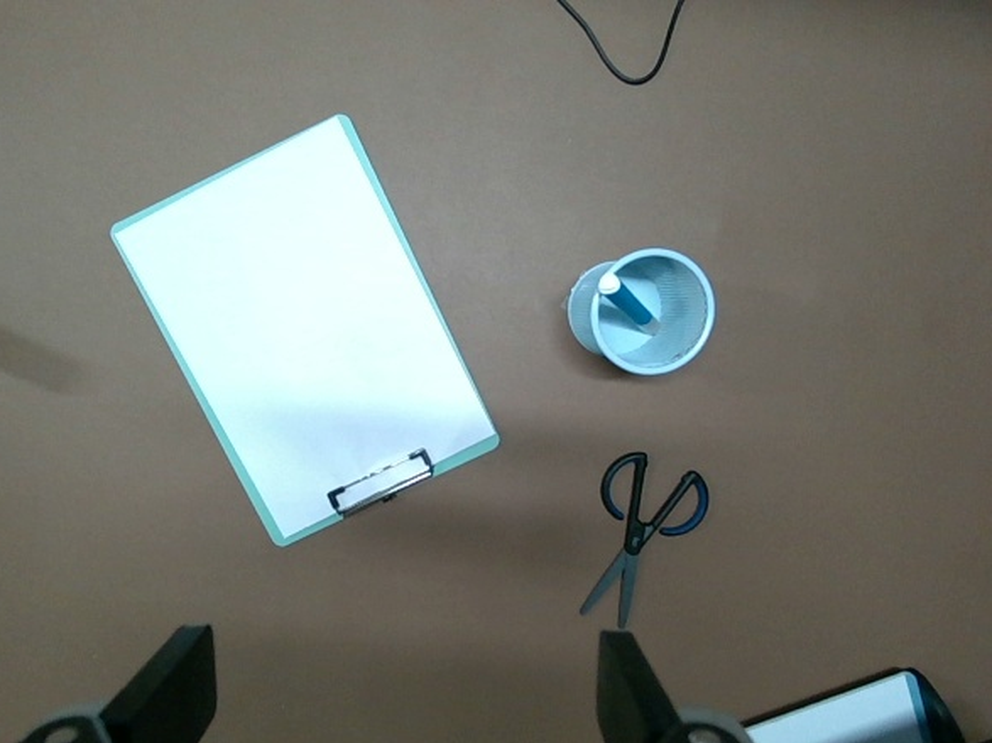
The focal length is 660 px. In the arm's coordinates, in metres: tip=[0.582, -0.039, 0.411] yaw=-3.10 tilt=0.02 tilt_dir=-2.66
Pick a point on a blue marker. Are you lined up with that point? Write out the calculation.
Blue marker: pixel (610, 286)
Where the gripper would land: (430, 426)
Offset right in the image ≈ 0.125 m
Offset up in the image ≈ 0.111 m
Image right, in the arm's axes = (cos(yaw), sin(yaw)) = (cos(-3.10), sin(-3.10)) = (-0.999, -0.042)
Image up, in the arm's axes = (-sin(yaw), cos(yaw)) = (0.042, -0.999)
Move = offset right × image right + offset up × image up = 0.125 × (-0.999, -0.042) + 0.111 × (0.042, -0.999) = (-0.120, -0.116) m
New position = tip + move = (0.582, -0.039) + (-0.120, -0.116) = (0.462, -0.155) m
Distance to move = √((-0.120)² + (-0.116)²) = 0.167 m
Lined up (within 0.02 m)? 0.167 ≥ 0.02, so no
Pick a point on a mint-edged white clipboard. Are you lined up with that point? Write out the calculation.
Mint-edged white clipboard: pixel (276, 271)
Where the gripper would land: (430, 426)
Offset right in the image ≈ -0.128 m
Offset up in the image ≈ 0.134 m
Image right, in the arm's axes = (cos(yaw), sin(yaw)) = (cos(-3.10), sin(-3.10)) = (-0.999, -0.042)
Image up, in the arm's axes = (-sin(yaw), cos(yaw)) = (0.042, -0.999)
Move = offset right × image right + offset up × image up = -0.128 × (-0.999, -0.042) + 0.134 × (0.042, -0.999) = (0.134, -0.128) m
New position = tip + move = (0.582, -0.039) + (0.134, -0.128) = (0.716, -0.167) m
Distance to move = √(0.134² + (-0.128)²) = 0.185 m
Lined up (within 0.02 m)? 0.185 ≥ 0.02, so no
